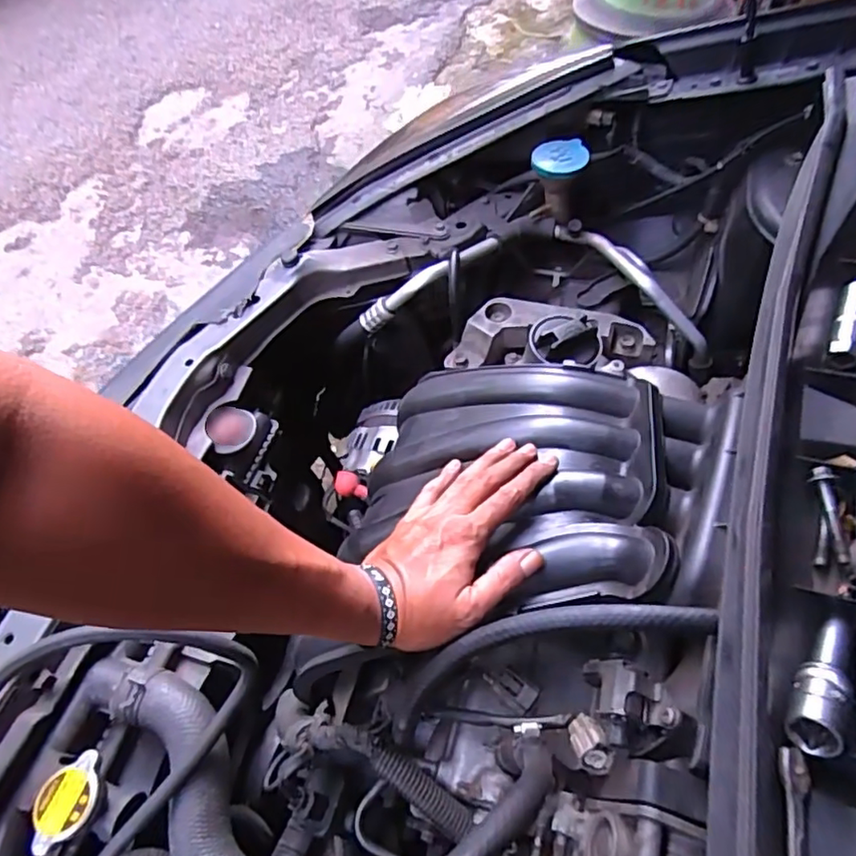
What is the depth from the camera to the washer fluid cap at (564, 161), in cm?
65.1
